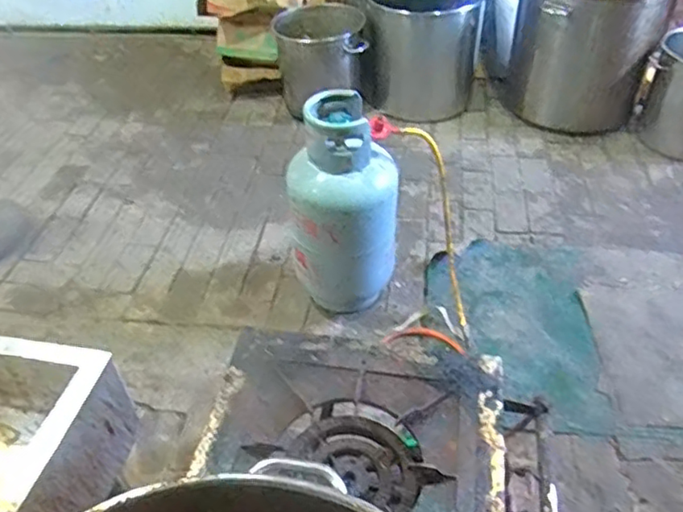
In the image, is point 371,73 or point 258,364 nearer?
point 258,364

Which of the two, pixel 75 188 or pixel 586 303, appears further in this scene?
pixel 75 188

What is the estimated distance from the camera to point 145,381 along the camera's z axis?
1.81 m

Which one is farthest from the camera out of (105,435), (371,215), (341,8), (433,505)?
(341,8)

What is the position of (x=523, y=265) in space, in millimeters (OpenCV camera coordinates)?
(634, 32, 2114)

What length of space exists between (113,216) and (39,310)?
0.51 m

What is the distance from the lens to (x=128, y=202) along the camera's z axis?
2.48 meters

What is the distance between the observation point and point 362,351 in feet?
4.44

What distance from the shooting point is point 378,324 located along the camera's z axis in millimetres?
1987

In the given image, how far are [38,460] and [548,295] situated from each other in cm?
165.0

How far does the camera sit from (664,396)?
1720mm

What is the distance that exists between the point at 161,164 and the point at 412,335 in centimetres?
150.5

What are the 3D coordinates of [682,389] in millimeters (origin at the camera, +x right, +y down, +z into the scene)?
(972, 380, 1734)

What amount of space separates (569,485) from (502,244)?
901 mm

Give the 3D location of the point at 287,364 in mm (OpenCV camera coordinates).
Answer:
(-119, 237, 1330)

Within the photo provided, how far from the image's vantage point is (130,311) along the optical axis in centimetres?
202.2

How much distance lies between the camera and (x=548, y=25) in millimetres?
2600

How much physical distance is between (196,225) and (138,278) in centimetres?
33.6

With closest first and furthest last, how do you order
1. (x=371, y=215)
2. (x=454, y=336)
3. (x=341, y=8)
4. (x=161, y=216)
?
1. (x=371, y=215)
2. (x=454, y=336)
3. (x=161, y=216)
4. (x=341, y=8)

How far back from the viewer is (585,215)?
2303 millimetres

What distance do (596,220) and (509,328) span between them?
66.4 centimetres

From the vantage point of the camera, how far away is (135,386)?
1794 millimetres

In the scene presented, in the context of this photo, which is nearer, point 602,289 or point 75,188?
point 602,289
